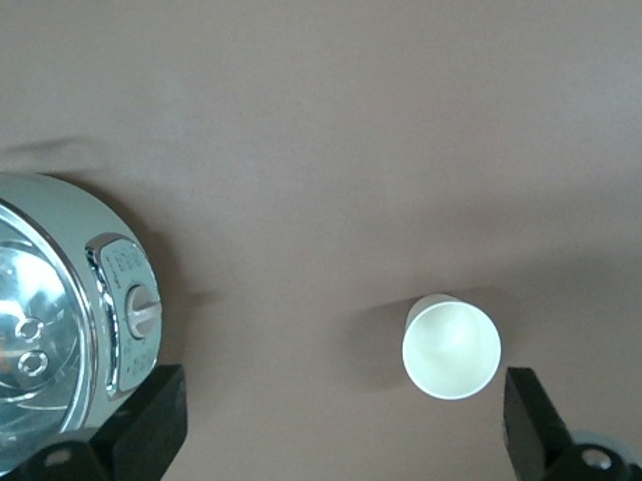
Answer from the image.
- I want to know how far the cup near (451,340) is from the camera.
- Approx. 43.8 centimetres.
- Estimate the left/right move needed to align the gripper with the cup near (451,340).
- 6.8 centimetres right.
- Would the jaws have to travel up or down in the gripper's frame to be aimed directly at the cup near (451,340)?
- Down.
